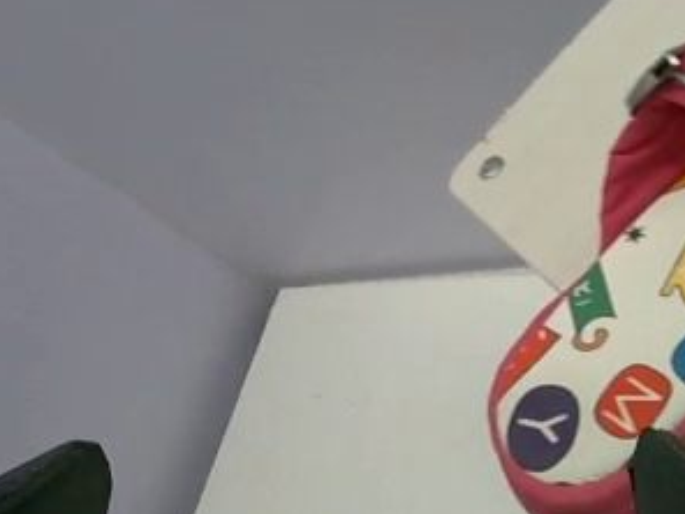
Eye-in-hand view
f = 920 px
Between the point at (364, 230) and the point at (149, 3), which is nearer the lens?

the point at (149, 3)

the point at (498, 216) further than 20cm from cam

yes

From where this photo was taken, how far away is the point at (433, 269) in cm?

about 89.6cm

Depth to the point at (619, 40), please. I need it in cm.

about 36.9cm

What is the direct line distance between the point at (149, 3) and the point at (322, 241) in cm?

about 33.0cm

